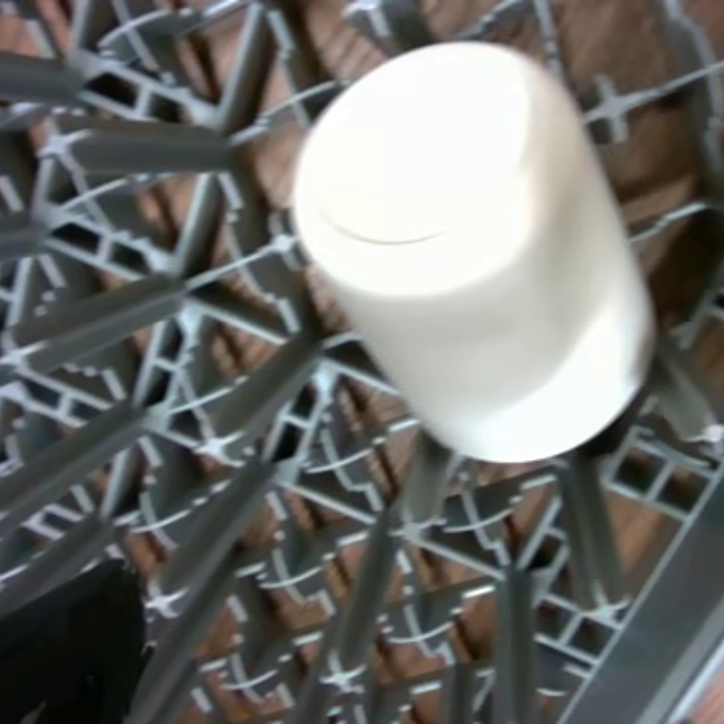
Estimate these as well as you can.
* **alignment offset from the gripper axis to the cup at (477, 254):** 7 millimetres right; 39 millimetres up
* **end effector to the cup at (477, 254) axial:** 46 millimetres
